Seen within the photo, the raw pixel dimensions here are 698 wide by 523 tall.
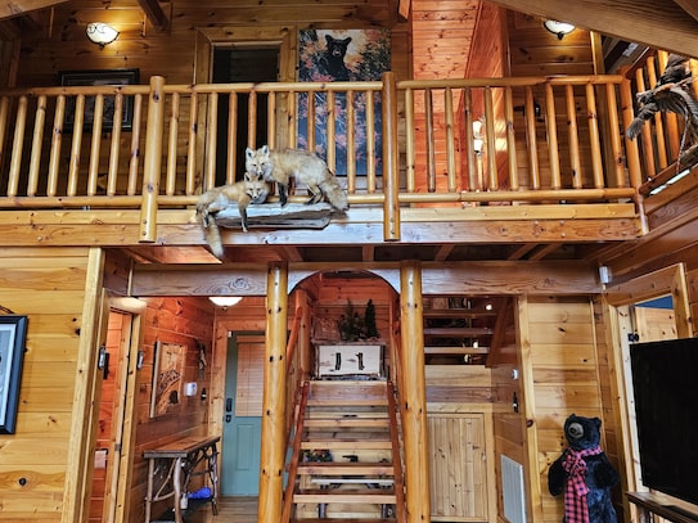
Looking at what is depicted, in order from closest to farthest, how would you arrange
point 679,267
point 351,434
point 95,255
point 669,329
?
point 679,267 → point 95,255 → point 669,329 → point 351,434

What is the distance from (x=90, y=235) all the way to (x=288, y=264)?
4.61ft

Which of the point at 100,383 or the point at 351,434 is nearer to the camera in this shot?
the point at 100,383

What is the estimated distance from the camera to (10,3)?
2.35 m

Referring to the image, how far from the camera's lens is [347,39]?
5229mm

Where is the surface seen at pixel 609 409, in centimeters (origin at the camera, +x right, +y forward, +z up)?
(193, 411, -109)

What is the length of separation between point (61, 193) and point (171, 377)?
2.12m

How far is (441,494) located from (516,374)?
184cm

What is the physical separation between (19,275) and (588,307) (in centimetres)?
420

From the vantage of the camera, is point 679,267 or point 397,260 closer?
point 679,267

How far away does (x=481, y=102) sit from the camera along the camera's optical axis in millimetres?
6717

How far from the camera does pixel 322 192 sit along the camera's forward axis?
132 inches

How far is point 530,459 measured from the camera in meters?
4.21

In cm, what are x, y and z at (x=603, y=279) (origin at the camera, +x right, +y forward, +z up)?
(191, 416, -13)

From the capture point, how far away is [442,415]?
5877 mm

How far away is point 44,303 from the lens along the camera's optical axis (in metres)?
3.68

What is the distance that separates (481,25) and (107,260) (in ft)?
15.4

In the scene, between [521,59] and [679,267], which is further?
[521,59]

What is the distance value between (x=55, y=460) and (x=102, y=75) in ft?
11.7

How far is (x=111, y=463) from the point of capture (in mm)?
4625

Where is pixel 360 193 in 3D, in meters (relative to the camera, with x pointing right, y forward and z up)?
(0.07, 3.54, 0.44)

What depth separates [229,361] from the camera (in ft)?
24.4

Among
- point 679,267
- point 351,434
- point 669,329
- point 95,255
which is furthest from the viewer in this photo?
point 351,434
